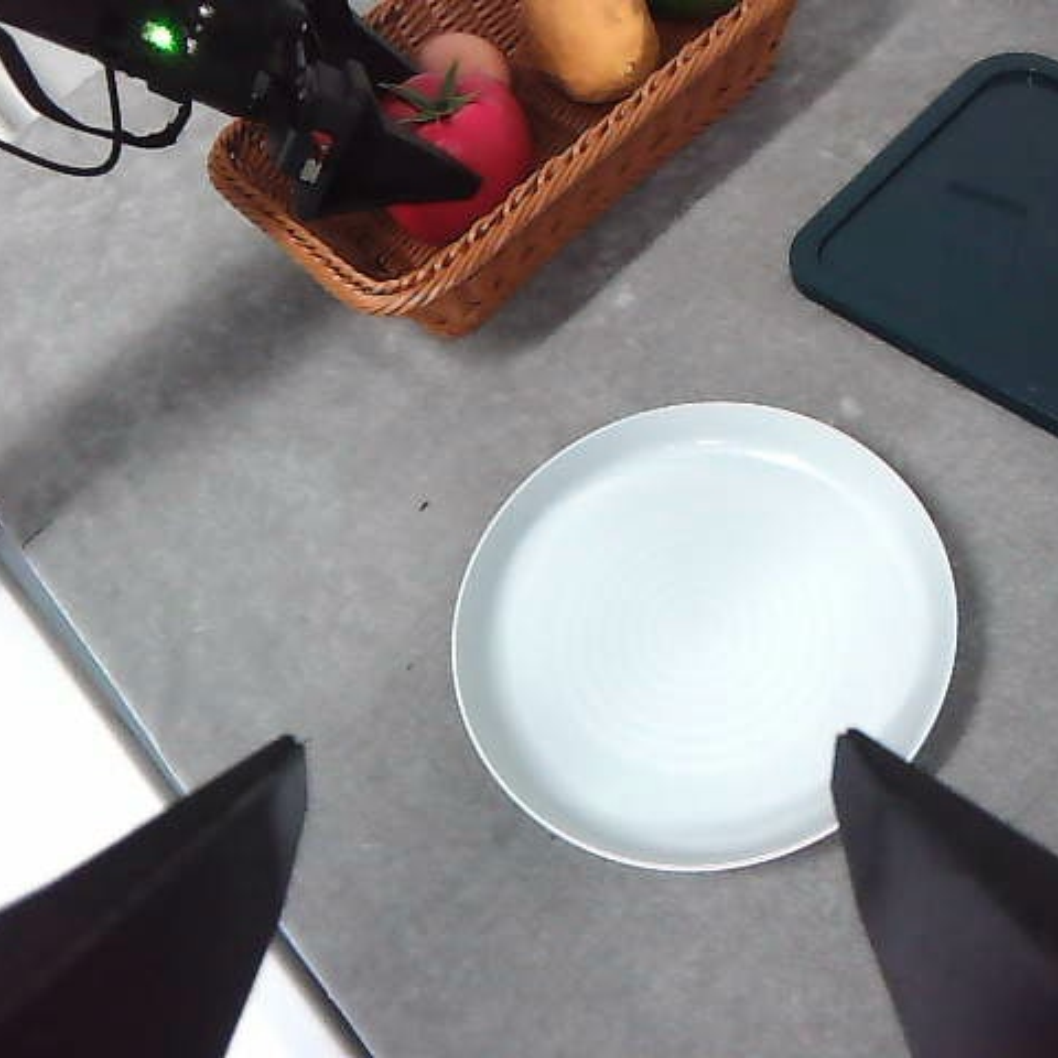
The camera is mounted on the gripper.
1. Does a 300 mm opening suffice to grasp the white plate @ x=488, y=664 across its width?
yes
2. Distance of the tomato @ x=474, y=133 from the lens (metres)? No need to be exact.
around 0.46 m
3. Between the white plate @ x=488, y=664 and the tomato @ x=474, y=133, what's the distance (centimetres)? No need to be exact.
around 25 cm
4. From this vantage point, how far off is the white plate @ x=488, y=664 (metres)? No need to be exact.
around 0.39 m
